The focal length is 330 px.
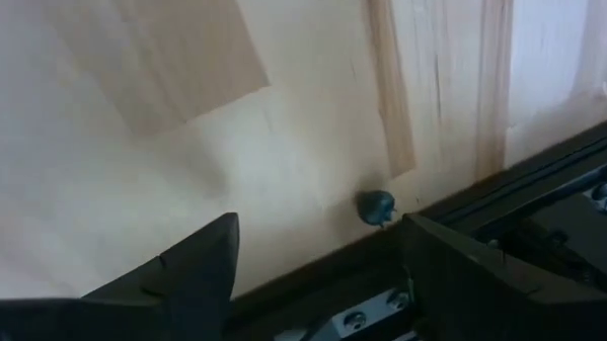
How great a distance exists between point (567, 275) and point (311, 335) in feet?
0.31

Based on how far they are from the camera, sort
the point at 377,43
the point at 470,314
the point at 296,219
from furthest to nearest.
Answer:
the point at 296,219
the point at 377,43
the point at 470,314

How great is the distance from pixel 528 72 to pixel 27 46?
16.4 cm

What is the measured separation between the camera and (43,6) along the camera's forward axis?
0.08m

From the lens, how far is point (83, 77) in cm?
8.7

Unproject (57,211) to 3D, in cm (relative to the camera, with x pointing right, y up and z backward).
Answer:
(-7.9, -1.3, -10.4)

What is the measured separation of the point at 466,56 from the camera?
0.12 metres

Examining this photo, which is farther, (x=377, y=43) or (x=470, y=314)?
(x=377, y=43)

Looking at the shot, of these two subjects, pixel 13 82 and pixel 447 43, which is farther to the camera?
pixel 447 43

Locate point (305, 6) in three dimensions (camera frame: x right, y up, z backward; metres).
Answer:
(0.001, 0.047, -0.094)

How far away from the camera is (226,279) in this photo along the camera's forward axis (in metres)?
0.09

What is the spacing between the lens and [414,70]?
11.5 cm

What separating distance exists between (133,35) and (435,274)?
10.2 cm

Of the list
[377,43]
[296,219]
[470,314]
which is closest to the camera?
[470,314]

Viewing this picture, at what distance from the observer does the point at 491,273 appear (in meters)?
0.07

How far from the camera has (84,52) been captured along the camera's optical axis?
0.08 m

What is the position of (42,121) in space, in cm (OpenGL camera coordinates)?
(-7.2, 1.3, -9.0)

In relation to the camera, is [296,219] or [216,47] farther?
[296,219]

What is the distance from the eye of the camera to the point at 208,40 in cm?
9.2

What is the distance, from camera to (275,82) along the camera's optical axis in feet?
0.34

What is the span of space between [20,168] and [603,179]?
0.21 m

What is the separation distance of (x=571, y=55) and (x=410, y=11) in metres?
0.08

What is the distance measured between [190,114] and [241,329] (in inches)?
3.57
